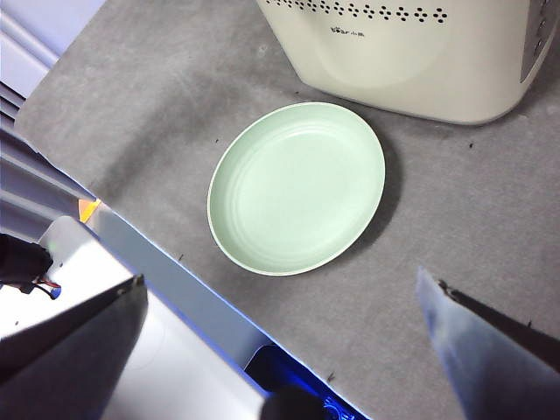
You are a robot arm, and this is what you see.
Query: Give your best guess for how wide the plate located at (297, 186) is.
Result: The width across the plate located at (297, 186) works out to 19.7 cm.
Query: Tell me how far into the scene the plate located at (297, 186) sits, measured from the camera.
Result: The camera is separated from the plate located at (297, 186) by 42.8 cm.
